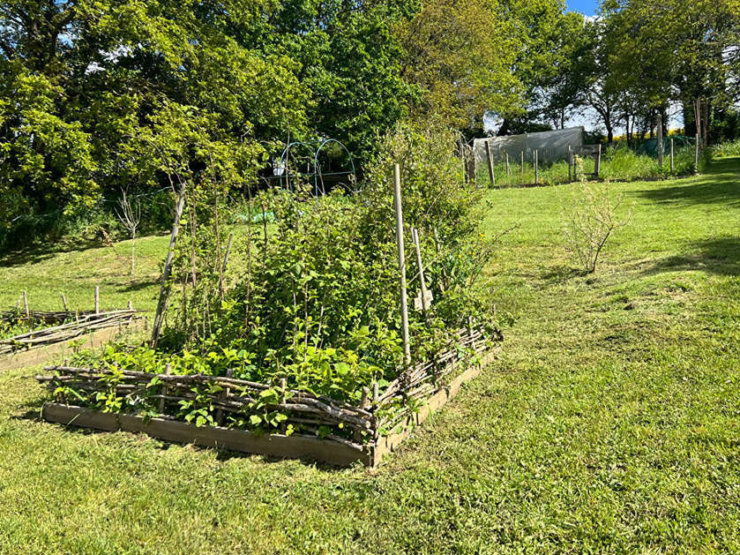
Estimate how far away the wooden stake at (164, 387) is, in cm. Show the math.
Endpoints: (168, 362), (160, 413)
Actual size ≈ 36.8 cm
Size in pixels = √((168 − 160)² + (413 − 362)²) = 52 px
Focal length ≈ 520 px
Distance from the camera = focal length × actual size / size in pixels = 520 × 36.8 / 52 = 368.0 cm
